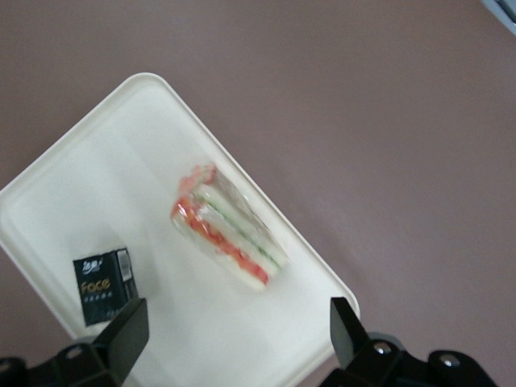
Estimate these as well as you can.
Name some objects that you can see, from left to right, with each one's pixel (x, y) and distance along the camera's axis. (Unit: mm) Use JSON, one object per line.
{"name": "small black box", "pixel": [106, 282], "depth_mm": 324}
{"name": "white tray", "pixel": [110, 182], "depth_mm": 359}
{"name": "wrapped sandwich", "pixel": [208, 206], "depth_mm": 270}

